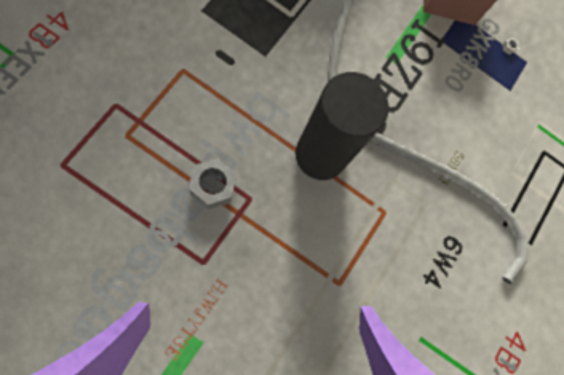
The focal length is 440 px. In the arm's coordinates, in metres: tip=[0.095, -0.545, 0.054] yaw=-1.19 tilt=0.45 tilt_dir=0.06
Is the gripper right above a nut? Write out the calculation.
Nut: at (213, 171)
Spot straight below the gripper: (237, 315)
Gap right in the picture ≈ -0.018 m
Gap up in the picture ≈ 0.087 m
Picture right, in the arm's axes = (cos(yaw), sin(yaw)) = (cos(-1.19), sin(-1.19)) = (0.372, -0.928)
Picture up, in the arm's axes = (-sin(yaw), cos(yaw)) = (0.928, 0.372)
Move = gap right × picture right + gap up × picture up = -0.018 × (0.372, -0.928) + 0.087 × (0.928, 0.372) = (0.074, 0.049) m
Target = tip + move = (0.095, -0.545) + (0.074, 0.049) = (0.169, -0.496) m
Distance to move = √(0.074² + 0.049²) = 0.089 m
Lined up (within 0.02 m)? 0.089 ≥ 0.02, so no
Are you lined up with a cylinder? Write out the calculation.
Cylinder: at (341, 125)
Spot straight below the gripper: (237, 315)
Gap right in the picture ≈ 0.044 m
Gap up in the picture ≈ 0.093 m
Picture right, in the arm's axes = (cos(yaw), sin(yaw)) = (cos(-1.19), sin(-1.19)) = (0.372, -0.928)
Picture up, in the arm's axes = (-sin(yaw), cos(yaw)) = (0.928, 0.372)
Move = gap right × picture right + gap up × picture up = 0.044 × (0.372, -0.928) + 0.093 × (0.928, 0.372) = (0.103, -0.006) m
Target = tip + move = (0.095, -0.545) + (0.103, -0.006) = (0.198, -0.551) m
Distance to move = √(0.103² + (-0.006)²) = 0.103 m
Lined up (within 0.02 m)? 0.103 ≥ 0.02, so no
